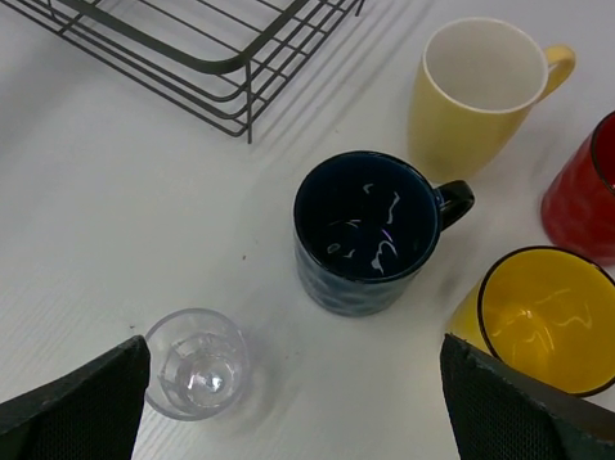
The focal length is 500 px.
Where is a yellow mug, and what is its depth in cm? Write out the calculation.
Pixel: (485, 72)
Endpoints: (426, 46), (516, 130)
Size in the image = √((516 - 426)² + (130 - 46)²) = 123 px
Real size ≈ 8.1 cm
Distance = focal length × real size / size in the image = 500 × 8.1 / 123 = 32.9 cm
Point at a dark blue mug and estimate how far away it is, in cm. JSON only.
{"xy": [371, 219], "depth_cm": 35.8}
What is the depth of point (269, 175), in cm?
40.6
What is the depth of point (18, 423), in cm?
8.6
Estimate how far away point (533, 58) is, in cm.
32.7
